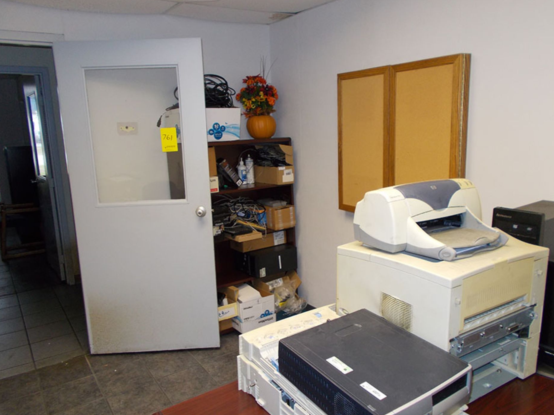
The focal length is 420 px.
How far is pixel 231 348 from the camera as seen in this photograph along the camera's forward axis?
290 cm

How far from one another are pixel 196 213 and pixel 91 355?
4.08 ft

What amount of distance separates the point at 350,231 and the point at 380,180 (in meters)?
0.51

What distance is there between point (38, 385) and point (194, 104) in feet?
6.48

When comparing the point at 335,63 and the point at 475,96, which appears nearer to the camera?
the point at 475,96

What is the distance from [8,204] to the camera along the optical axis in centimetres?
565

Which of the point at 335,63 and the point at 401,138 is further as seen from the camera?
the point at 335,63

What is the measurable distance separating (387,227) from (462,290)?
0.29 metres

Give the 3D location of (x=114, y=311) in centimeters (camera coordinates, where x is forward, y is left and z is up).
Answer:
(276, 109, -69)

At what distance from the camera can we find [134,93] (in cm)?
268

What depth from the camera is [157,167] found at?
109 inches

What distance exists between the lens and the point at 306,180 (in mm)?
3256

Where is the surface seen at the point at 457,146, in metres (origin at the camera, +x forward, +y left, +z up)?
(2.10, -0.91, 0.31)

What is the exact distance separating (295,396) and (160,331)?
1.96 meters

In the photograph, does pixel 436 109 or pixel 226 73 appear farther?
pixel 226 73

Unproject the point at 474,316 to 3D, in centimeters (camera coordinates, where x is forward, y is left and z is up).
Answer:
(116, -55, -30)

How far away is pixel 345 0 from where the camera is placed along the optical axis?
2666 millimetres

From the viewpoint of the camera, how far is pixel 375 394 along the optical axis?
924mm

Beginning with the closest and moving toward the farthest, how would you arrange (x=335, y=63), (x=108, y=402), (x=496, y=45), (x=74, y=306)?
(x=496, y=45) → (x=108, y=402) → (x=335, y=63) → (x=74, y=306)

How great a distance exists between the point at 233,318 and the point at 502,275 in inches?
87.3

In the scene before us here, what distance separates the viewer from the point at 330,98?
9.54 ft

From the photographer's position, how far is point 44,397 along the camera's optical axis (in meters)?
2.42

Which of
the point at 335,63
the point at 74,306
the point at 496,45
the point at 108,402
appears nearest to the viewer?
the point at 496,45
